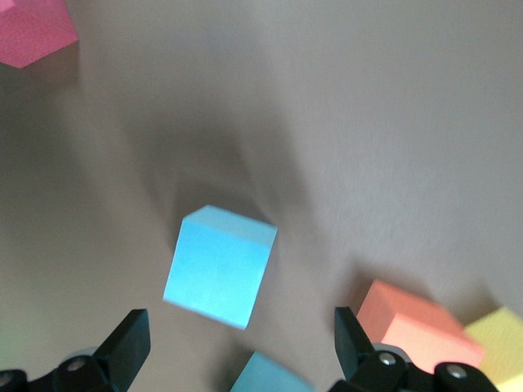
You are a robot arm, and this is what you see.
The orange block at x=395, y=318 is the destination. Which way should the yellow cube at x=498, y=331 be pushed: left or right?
Left.
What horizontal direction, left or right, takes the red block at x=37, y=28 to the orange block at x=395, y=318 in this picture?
Right.
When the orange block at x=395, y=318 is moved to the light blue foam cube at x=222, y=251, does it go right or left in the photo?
Left.
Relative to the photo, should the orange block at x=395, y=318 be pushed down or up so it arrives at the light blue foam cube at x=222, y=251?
Up.
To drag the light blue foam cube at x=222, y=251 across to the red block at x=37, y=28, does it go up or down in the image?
Up.
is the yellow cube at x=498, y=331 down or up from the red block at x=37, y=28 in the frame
Down.
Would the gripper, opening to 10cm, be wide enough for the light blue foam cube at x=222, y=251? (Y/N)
Y.
